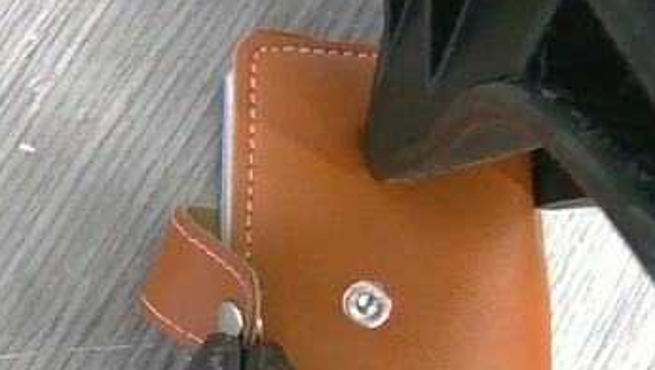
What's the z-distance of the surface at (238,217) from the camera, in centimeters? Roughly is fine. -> about 15 centimeters
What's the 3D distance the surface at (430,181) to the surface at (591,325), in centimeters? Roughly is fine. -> about 6 centimeters
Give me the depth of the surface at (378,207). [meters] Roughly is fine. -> about 0.16 meters
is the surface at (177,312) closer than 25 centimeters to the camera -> yes
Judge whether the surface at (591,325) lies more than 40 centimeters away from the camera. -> no
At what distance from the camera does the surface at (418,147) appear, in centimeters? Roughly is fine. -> about 13 centimeters
